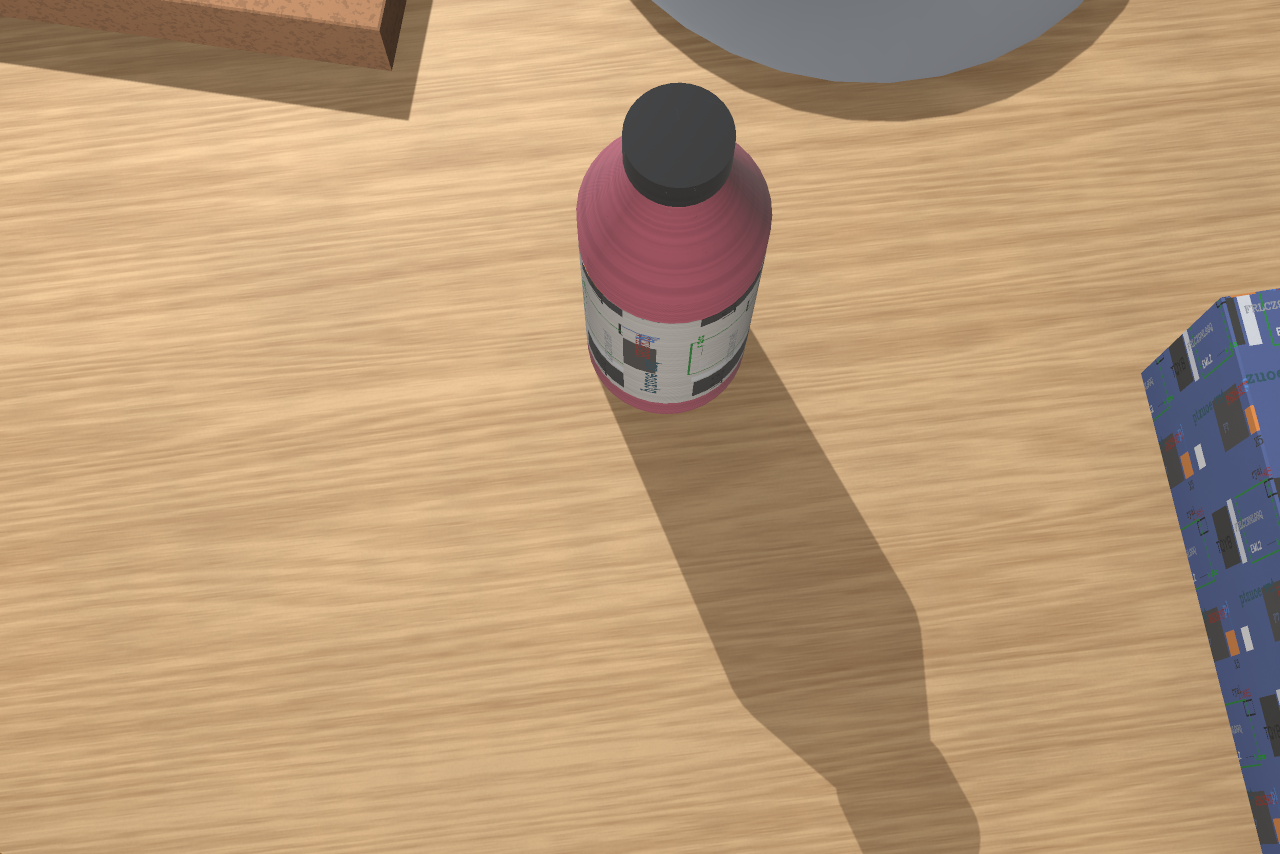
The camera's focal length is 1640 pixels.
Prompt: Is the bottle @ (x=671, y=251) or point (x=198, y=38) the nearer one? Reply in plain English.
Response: Pretty sure it's the bottle @ (x=671, y=251).

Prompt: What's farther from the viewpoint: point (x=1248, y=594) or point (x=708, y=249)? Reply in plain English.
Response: Probably point (x=1248, y=594).

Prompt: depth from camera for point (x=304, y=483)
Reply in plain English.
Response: It's 58.5 cm away.

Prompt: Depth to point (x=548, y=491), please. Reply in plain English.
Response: 58.5 cm.

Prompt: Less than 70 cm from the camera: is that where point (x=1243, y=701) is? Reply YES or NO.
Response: YES

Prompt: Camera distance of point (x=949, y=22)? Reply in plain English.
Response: 61.9 cm.

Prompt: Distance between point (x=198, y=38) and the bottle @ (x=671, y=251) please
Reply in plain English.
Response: About 26.1 cm.

